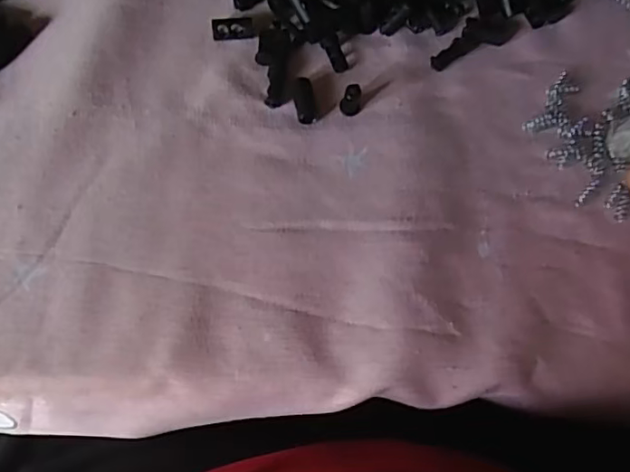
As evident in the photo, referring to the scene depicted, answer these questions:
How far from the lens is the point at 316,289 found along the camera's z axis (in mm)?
216

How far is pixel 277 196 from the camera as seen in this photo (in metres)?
0.230

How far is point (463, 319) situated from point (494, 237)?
0.121 feet

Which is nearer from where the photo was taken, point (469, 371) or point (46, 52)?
point (469, 371)

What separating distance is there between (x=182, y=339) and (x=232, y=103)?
0.335ft

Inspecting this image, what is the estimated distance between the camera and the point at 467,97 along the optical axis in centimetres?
24.5

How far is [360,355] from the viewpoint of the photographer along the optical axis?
0.680 feet

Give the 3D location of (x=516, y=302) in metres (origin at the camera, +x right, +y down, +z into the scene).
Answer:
(0.076, 0.025, 0.213)

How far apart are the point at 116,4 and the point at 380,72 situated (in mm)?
123

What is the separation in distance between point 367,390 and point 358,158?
9.3 cm

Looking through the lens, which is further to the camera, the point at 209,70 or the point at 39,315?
the point at 209,70

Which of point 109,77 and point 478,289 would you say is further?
point 109,77

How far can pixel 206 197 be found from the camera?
229mm

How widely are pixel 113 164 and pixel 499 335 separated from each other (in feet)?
0.547

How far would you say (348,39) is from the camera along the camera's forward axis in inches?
10.01

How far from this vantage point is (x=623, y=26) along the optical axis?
10.05 inches

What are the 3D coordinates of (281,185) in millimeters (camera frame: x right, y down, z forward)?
(-14, -21, 231)

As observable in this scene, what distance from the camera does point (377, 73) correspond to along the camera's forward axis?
0.813ft

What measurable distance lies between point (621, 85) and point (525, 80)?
4.1 centimetres

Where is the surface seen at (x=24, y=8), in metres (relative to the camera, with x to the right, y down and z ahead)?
(-0.131, -0.103, 0.255)

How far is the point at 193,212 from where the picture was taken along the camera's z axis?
0.744 feet
